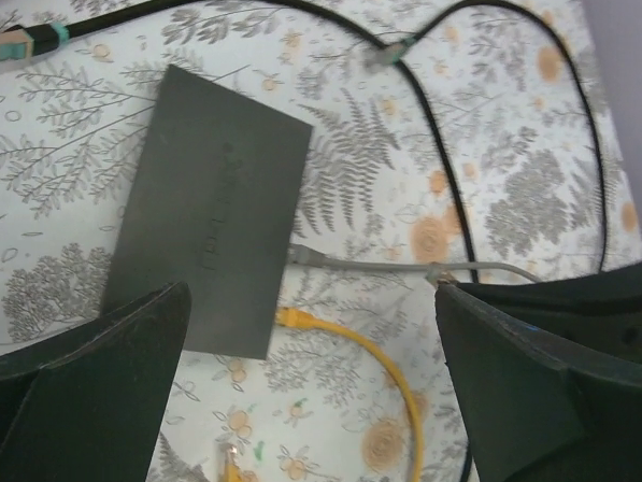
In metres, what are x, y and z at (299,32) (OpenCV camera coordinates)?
(-0.016, -0.156, 0.316)

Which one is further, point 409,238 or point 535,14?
point 535,14

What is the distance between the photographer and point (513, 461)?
0.092 m

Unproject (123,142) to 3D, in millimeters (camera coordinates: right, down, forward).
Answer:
(-118, -59, 250)

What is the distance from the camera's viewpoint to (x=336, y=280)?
321 millimetres

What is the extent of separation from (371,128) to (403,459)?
274mm

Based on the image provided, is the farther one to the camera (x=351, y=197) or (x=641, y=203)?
(x=641, y=203)

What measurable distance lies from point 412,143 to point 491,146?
107mm

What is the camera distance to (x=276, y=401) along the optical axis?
291 millimetres

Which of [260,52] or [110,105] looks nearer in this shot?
[110,105]

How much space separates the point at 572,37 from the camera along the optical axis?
512mm

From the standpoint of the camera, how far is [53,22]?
0.768 feet

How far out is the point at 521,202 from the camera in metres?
0.443

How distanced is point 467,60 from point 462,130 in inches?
2.83

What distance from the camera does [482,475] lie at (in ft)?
0.359

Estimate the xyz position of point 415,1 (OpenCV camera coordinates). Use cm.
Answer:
(8.5, -21.6, 38.0)

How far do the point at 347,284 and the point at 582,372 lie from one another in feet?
0.837

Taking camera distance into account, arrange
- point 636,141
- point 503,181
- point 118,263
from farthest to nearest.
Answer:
point 636,141
point 503,181
point 118,263

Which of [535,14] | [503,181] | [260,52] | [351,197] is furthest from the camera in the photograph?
[535,14]

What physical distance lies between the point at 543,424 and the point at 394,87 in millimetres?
327

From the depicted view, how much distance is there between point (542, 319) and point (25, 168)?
0.292 meters

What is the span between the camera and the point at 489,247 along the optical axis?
414mm

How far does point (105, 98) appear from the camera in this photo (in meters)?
0.246
